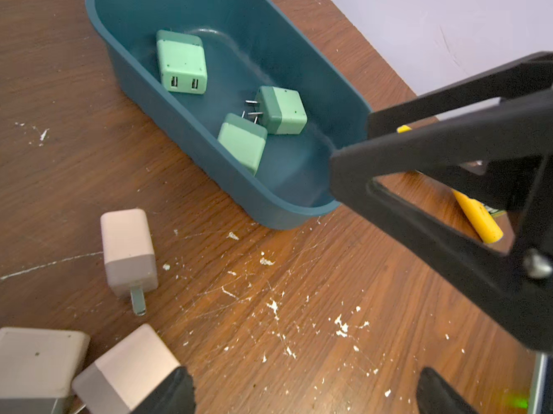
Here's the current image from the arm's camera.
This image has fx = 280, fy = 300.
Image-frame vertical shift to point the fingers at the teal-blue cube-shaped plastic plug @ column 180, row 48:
Up
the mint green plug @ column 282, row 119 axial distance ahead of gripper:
23.2 centimetres
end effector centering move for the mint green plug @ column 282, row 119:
1.9 centimetres to the left; 4.1 centimetres up
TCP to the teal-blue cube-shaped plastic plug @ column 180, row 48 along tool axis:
23.6 centimetres
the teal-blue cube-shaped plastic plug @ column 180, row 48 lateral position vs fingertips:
11.3 centimetres to the left
